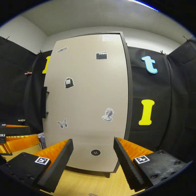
**Which has the larger distance to the camera, the point at x=81, y=53 or the point at x=130, y=39?**
The point at x=130, y=39.

**Camera distance of the point at x=48, y=97, in inches? Roughly is fine.**
Roughly 13 inches.

**So how far is the point at x=96, y=57 from the point at x=69, y=96, in inches? Roughly is fine.**
Roughly 8 inches.

**Determine whether the point at x=94, y=107 is located at a distance greater than 20 inches from the camera.**
Nope.

**The point at x=91, y=74: more than 6 inches from the lens or not?**
Yep.

